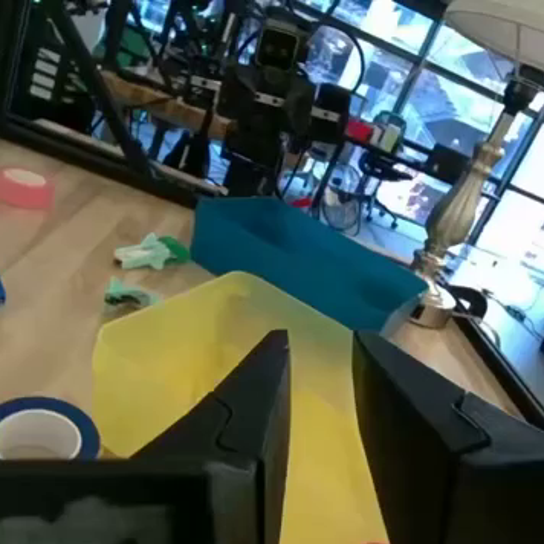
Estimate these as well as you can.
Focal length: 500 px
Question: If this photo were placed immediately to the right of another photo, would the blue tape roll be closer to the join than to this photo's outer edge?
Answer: yes

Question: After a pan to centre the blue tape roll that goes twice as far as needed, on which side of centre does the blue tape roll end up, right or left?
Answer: right

